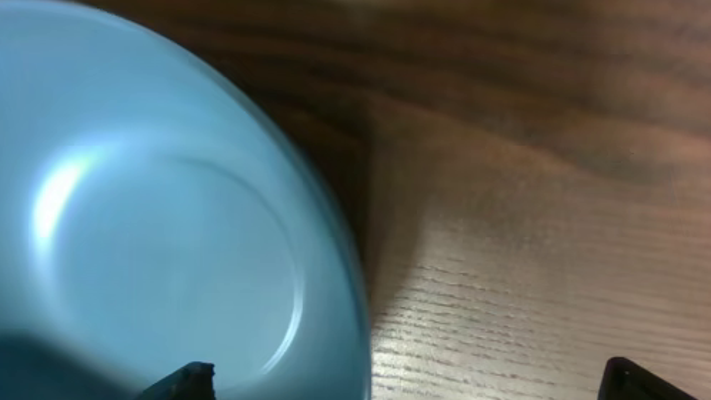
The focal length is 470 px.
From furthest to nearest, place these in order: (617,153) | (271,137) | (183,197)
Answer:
(183,197) → (617,153) → (271,137)

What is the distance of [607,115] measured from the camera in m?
0.142

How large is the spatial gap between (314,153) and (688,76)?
12.2cm

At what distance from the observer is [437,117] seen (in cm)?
15.3

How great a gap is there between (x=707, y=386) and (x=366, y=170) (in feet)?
0.454

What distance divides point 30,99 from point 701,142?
0.657 feet

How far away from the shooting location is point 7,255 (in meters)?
0.172

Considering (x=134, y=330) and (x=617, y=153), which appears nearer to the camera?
(x=617, y=153)

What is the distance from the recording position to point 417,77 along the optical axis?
0.153m

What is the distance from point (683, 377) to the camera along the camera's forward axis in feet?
0.477

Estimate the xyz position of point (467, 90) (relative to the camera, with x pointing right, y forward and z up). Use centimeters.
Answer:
(3.7, 15.0, 3.5)

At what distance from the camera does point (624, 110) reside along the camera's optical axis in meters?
0.141

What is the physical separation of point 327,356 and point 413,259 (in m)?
0.043

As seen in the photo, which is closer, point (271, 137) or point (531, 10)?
point (271, 137)

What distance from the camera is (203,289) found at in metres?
0.172

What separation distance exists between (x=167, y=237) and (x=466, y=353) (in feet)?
0.374

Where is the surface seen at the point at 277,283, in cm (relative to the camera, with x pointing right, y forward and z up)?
(-2.7, 16.6, -3.0)

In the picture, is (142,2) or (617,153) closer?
(617,153)

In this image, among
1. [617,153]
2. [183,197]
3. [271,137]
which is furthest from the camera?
[183,197]

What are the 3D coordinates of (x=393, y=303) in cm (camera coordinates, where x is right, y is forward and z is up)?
(1.4, 16.3, -3.7)

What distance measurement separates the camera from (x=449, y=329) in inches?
6.31

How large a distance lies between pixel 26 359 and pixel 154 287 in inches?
2.08

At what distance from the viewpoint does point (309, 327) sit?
6.43 inches
